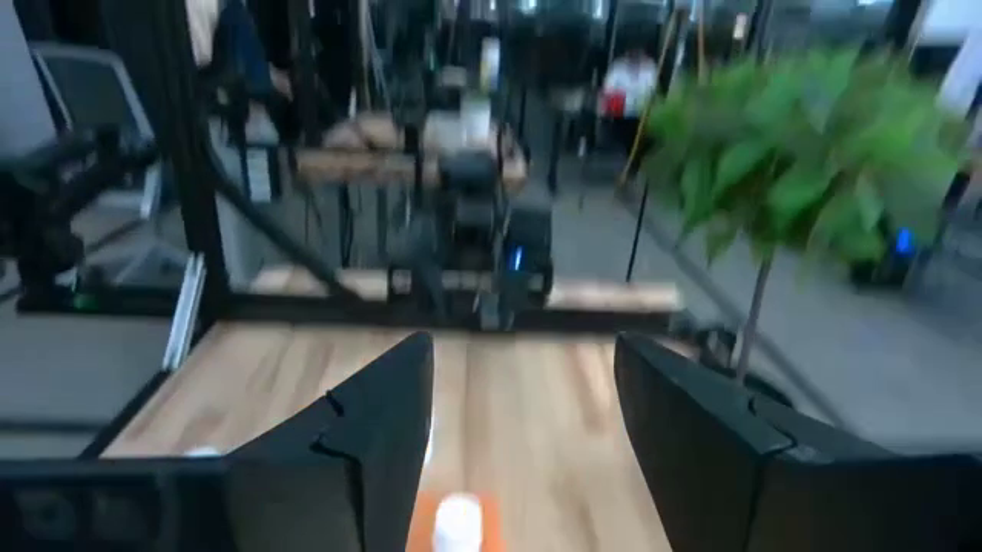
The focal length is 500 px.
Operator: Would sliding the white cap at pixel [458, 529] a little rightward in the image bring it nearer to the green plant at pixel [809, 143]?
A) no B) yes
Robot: B
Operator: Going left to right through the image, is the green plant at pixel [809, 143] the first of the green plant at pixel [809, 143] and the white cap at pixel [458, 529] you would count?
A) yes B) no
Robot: B
